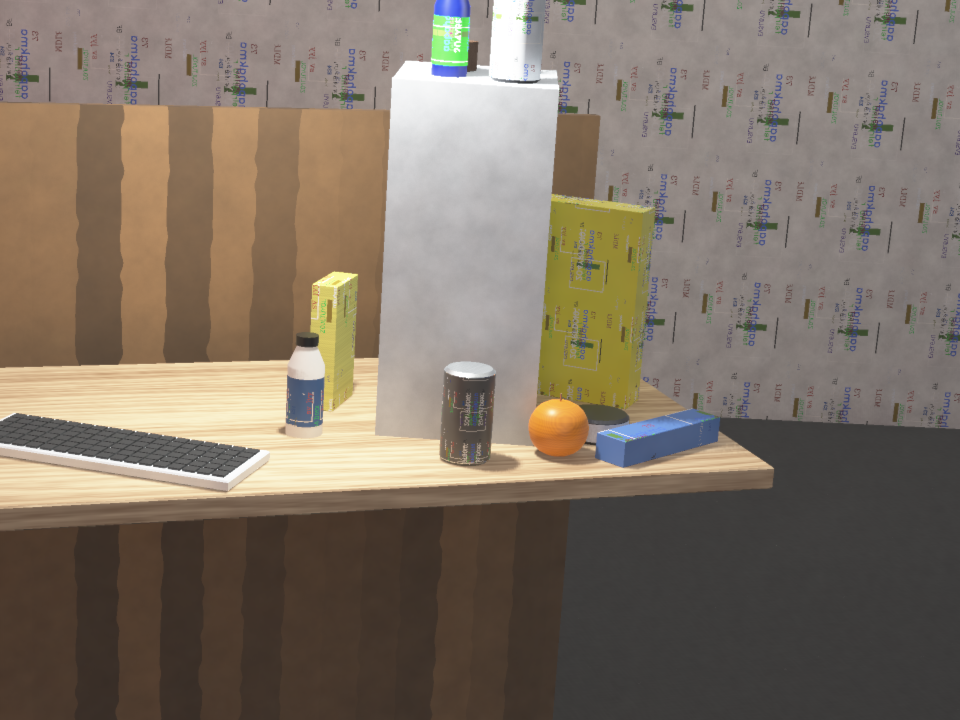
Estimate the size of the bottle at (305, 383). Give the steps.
Real size ≈ 13.9 cm
Edges: (303, 437), (307, 332)
Apparent size = √((307 - 303)² + (437 - 332)²) = 105 px
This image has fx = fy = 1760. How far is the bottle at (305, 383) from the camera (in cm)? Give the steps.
Distance = focal length · real size / apparent size = 1760 · 13.9 / 105 = 233.0 cm
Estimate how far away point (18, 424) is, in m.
2.231
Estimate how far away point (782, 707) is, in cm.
326.9
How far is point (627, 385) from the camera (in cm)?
252.0
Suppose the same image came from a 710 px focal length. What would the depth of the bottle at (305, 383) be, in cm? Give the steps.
Distance = focal length · real size / apparent size = 710 · 13.9 / 105 = 94.0 cm
